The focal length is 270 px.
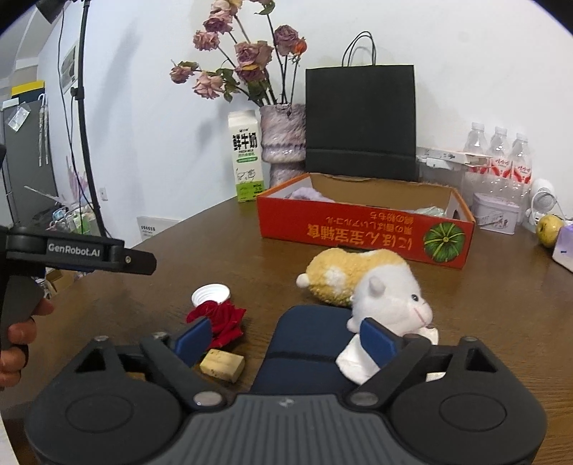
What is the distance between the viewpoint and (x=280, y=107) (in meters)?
0.536

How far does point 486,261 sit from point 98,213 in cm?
99.6

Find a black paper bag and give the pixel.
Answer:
(360, 121)

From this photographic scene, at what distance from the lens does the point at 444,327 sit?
0.221 m

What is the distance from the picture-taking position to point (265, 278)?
0.322m

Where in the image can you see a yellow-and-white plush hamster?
(362,282)

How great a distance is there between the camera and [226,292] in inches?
10.66

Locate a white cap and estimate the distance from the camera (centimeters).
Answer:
(210, 292), 27.2 centimeters

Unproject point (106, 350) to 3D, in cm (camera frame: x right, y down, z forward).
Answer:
(-6.0, 3.1, 7.0)

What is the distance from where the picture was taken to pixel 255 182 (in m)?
0.637

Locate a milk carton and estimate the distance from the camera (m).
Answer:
[246, 157], 0.606 m

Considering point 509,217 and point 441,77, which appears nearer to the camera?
point 509,217

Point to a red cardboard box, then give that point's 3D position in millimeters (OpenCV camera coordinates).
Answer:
(362, 232), at (103, -36, 354)

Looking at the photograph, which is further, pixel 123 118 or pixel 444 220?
pixel 123 118

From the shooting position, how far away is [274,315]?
260 mm

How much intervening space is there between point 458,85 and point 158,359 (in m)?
0.713

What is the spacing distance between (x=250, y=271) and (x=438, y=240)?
25.2 cm

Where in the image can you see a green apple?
(549, 229)

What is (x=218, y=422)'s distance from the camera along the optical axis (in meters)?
0.046

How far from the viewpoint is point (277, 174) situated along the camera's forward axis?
0.638 meters

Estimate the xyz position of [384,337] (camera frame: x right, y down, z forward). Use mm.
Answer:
(41, 34, 104)

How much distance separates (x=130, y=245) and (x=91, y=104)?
3.013ft

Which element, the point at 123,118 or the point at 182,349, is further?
the point at 123,118
